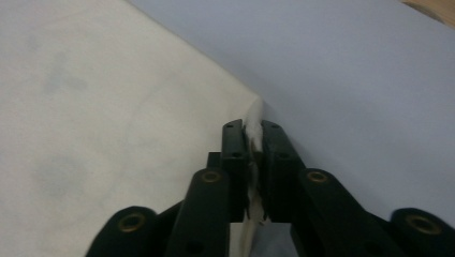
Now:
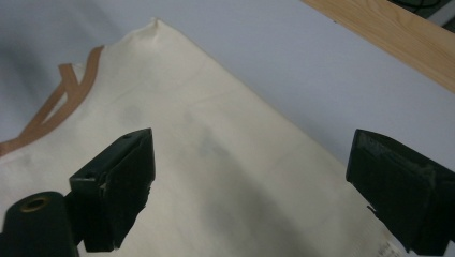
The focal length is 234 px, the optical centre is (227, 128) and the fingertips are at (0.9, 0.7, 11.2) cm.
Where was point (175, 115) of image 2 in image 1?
[11, 41]
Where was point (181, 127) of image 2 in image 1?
[19, 57]
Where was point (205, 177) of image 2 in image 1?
[49, 119]
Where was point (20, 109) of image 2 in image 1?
out of view
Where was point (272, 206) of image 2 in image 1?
[143, 147]
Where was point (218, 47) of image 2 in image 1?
out of view
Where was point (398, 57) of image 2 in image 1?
out of view
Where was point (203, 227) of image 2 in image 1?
[38, 189]
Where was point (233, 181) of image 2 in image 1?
[90, 121]
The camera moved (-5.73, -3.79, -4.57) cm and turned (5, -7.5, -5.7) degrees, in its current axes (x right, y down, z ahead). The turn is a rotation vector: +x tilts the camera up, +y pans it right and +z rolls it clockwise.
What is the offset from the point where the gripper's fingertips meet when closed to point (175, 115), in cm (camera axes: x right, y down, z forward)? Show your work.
Same point in image 1: (11, 41)
Lens distortion: small
Without the rotation = (11, 41) rotated by (-5, 7.5, 5.7) degrees = (74, 54)
Disparity in x = 74 - 175 = -101 px
Pixels from centre = 74 - 227 = -153 px
Depth = (focal length * move right - pixels from centre * move ahead) / disparity = (234 * (-5.73) - (-153) * (-4.57)) / (-101) = (-1340.82 - 699.21) / (-101) = -2040.03 / (-101) = 20.2 cm
Right of the camera = (x - centre x) * depth / focal length = (175 - 227) * 20.2 / 234 = -4.5 cm
Down from the camera = (y - centre y) * depth / focal length = (115 - 128) * 20.2 / 234 = -1.1 cm
Offset = (right, down, depth) - fingertips = (-4.5, -1.1, 20.2) - (0.9, 0.7, 11.2) = (-5.4, -1.8, 9.0) cm
Between the fingers? no
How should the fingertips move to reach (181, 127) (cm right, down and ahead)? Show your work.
Same point in image 1: (19, 57)
Lens distortion: small
Without the rotation = (19, 57) rotated by (-5, 7.5, 5.7) degrees = (78, 68)
Disparity in x = 78 - 181 = -103 px
Pixels from centre = 78 - 227 = -149 px
Depth = (focal length * move right - pixels from centre * move ahead) / disparity = (234 * (-5.73) - (-149) * (-4.57)) / (-103) = (-1340.82 - 680.93) / (-103) = -2021.75 / (-103) = 19.6 cm
Right of the camera = (x - centre x) * depth / focal length = (181 - 227) * 19.6 / 234 = -3.9 cm
Down from the camera = (y - centre y) * depth / focal length = (127 - 128) * 19.6 / 234 = -0.1 cm
Offset = (right, down, depth) - fingertips = (-3.9, -0.1, 19.6) - (0.9, 0.7, 11.2) = (-4.8, -0.8, 8.4) cm
Between the fingers? no
